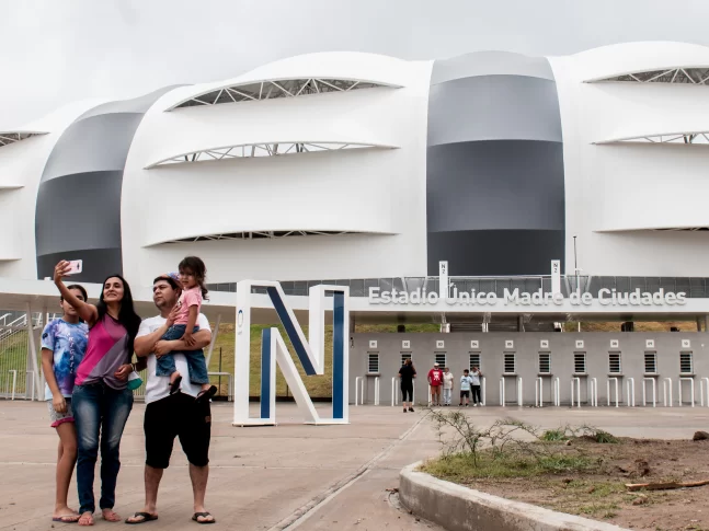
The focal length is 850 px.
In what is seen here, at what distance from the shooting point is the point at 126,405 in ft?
21.1

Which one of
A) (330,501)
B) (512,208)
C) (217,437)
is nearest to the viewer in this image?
(330,501)

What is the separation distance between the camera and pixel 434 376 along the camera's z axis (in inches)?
1035

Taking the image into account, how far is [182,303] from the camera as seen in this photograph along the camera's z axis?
6239 millimetres

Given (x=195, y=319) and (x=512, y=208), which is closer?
(x=195, y=319)

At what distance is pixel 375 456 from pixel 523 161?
25.5 meters

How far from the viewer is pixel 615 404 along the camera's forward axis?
28604 millimetres

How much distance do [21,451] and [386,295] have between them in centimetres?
1920

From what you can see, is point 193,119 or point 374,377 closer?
point 374,377

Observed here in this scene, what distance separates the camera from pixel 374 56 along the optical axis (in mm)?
41124

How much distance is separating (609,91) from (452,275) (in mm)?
11066

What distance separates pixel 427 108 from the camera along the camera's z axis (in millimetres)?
37248

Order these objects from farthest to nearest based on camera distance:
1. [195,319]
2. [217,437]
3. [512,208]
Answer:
[512,208]
[217,437]
[195,319]

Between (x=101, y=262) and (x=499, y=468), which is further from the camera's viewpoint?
(x=101, y=262)

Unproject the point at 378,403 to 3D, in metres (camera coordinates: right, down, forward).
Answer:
(0.84, 4.79, 29.33)

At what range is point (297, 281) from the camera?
119 feet

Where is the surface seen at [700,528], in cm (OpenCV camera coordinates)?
(184, 140, 450)

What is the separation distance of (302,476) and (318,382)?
3647cm

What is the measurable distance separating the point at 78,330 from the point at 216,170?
32.4 metres

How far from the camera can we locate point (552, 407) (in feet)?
87.4

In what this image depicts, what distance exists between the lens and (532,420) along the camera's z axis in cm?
1922

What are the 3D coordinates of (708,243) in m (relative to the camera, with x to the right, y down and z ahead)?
(14.83, -0.92, 35.40)

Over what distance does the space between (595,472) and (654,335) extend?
22768 mm
